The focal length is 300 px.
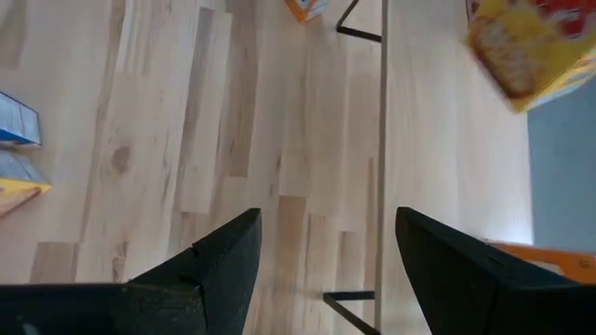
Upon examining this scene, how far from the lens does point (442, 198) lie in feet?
1.027

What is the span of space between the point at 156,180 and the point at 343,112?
0.275 meters

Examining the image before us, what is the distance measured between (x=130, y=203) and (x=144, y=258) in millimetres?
67

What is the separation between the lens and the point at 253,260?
94mm

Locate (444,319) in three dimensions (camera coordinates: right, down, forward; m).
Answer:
(0.036, 0.039, 0.076)

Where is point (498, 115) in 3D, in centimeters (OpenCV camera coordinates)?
(22.8, -6.1, 35.0)

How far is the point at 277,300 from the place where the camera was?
0.395 metres

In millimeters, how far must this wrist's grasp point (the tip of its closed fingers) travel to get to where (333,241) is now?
332

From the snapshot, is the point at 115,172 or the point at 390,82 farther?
the point at 115,172

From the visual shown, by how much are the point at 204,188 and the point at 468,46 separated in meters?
0.321

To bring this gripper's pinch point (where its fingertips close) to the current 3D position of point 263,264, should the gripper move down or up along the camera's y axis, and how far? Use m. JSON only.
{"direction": "down", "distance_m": 0.108}

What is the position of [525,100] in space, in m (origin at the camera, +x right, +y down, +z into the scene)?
(0.147, -0.044, 0.197)

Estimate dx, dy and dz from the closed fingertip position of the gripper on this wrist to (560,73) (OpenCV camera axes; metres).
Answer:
(0.133, -0.071, 0.059)

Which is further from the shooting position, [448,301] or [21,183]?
[21,183]

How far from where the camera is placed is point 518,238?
13.17 inches

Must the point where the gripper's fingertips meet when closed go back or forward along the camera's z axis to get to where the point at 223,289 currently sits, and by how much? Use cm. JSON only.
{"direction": "back", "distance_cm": 3.9}

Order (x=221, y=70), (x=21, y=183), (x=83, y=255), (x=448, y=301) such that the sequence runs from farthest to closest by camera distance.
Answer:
(x=221, y=70) > (x=83, y=255) > (x=21, y=183) > (x=448, y=301)

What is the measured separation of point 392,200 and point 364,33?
0.315 metres

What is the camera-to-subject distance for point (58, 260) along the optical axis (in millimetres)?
331

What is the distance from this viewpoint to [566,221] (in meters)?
1.723

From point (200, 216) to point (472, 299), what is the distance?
0.358 m

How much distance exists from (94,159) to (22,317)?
0.383 meters

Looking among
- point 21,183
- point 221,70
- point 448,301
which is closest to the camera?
point 448,301

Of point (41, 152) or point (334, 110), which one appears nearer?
point (41, 152)

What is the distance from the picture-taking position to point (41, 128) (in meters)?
0.341

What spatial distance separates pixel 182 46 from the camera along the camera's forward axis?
39.9cm

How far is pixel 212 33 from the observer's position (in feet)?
1.358
